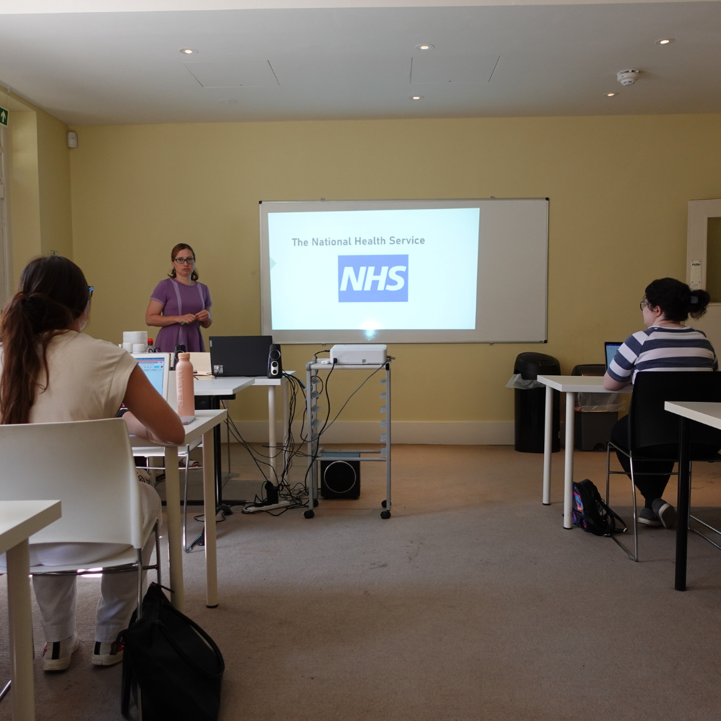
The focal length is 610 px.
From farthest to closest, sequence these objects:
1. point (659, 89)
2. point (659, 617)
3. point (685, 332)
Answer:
point (659, 89), point (685, 332), point (659, 617)

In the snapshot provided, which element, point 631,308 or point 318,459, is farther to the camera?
point 631,308

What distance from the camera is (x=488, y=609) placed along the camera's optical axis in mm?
2258

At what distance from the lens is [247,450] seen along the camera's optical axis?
17.1ft

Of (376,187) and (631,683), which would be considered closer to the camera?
(631,683)

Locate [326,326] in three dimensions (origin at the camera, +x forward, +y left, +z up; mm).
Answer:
(5414, 308, 302)

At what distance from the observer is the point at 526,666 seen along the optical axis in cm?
187

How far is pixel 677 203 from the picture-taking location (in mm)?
5227

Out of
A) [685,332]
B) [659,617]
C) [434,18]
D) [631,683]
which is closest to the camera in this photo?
[631,683]

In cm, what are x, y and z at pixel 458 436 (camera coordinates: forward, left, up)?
(546, -89, -68)

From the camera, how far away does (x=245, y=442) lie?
5215mm

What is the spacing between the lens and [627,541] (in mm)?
2955

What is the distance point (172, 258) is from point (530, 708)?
3742mm

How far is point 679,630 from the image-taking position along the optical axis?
2.09 metres

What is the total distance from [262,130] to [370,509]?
3526 mm

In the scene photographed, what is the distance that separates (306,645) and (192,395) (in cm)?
94

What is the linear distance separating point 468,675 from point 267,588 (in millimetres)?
942

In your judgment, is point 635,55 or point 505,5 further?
point 635,55

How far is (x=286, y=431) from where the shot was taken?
3828 millimetres

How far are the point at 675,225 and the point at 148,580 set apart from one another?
16.3ft

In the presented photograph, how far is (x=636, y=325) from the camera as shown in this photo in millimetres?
5336

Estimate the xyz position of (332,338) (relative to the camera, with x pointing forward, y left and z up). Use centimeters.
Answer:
(543, 25, 19)

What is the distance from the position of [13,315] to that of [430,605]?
172 cm
